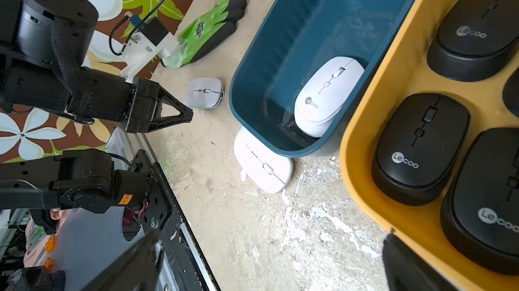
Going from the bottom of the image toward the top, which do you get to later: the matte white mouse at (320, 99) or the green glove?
the green glove
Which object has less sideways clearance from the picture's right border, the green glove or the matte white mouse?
the matte white mouse
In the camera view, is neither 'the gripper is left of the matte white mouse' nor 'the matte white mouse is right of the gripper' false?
yes
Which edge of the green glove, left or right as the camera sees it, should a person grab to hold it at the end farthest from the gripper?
left
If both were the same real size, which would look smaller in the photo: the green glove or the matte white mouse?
the green glove
